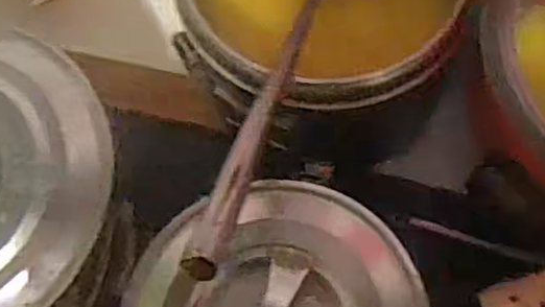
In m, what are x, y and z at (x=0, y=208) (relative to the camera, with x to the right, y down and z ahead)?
(-0.201, 0.041, 0.551)

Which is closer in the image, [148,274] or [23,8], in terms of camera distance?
[148,274]

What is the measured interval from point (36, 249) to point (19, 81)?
0.433 feet

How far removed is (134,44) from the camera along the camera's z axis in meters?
0.94

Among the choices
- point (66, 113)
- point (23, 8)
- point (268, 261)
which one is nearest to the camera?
point (268, 261)

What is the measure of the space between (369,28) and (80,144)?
310 mm

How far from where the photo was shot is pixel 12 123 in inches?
22.31

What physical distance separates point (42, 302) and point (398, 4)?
417 millimetres

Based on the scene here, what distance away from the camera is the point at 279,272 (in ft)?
1.67

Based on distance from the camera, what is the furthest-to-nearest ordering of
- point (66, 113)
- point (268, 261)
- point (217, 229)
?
point (66, 113) > point (268, 261) > point (217, 229)

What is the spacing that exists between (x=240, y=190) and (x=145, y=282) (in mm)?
126

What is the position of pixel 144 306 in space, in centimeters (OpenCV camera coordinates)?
(-9.1, 11.0, 52.5)

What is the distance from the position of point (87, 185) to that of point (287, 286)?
171 mm

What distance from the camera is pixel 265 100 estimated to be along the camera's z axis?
0.51 meters

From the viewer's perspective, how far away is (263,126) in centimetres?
49.4

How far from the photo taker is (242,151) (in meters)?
0.47

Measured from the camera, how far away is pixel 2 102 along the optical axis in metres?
0.57

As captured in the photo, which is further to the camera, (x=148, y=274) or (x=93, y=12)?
(x=93, y=12)

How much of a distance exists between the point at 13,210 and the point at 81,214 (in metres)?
0.05

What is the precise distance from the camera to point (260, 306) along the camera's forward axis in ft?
1.66

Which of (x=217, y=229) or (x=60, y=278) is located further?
(x=60, y=278)

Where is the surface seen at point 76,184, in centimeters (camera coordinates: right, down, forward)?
(-14.6, 2.3, 55.0)

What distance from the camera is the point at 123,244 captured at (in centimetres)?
60.0
